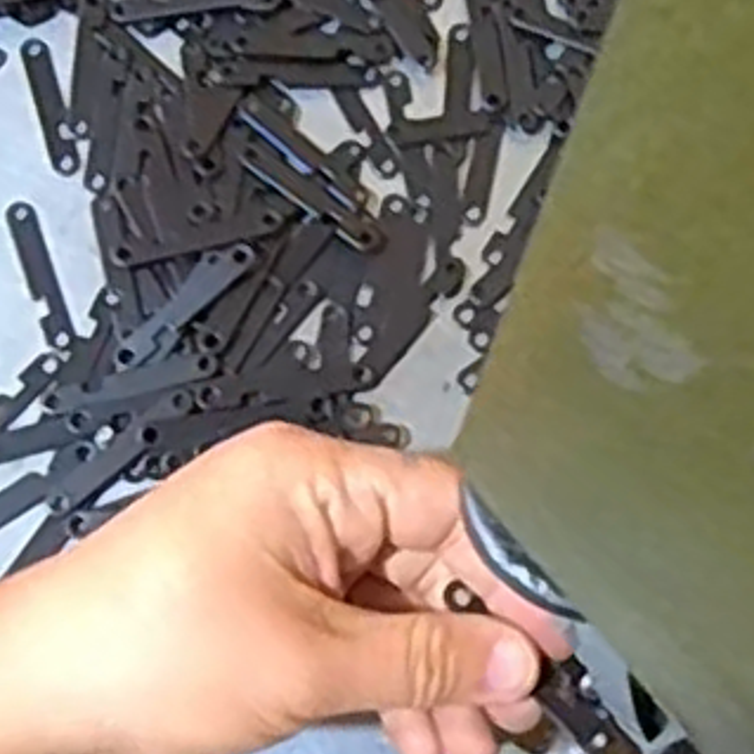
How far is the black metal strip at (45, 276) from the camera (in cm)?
39.9
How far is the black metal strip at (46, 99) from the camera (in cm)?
42.4
